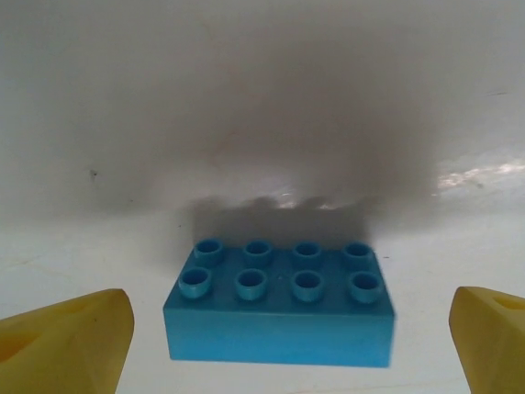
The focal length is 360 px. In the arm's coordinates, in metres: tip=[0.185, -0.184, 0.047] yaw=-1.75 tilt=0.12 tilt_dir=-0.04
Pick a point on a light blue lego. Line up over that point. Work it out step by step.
Light blue lego: pixel (279, 306)
Spot straight below the gripper: (290, 294)
Offset right in the image ≈ -0.003 m
Offset up in the image ≈ -0.003 m
Image right, in the arm's axes = (cos(yaw), sin(yaw)) = (cos(-1.75), sin(-1.75)) = (-0.178, -0.984)
Image up, in the arm's axes = (-sin(yaw), cos(yaw)) = (0.984, -0.178)
Move = offset right · image right + offset up · image up = -0.003 · (-0.178, -0.984) + (-0.003) · (0.984, -0.178) = (-0.002, 0.003) m
Target = tip + move = (0.185, -0.184) + (-0.002, 0.003) = (0.183, -0.181) m
Length of the move = √((-0.002)² + 0.003²) = 0.004 m
Lined up already (within 0.02 m)? 0.004 < 0.02, so yes
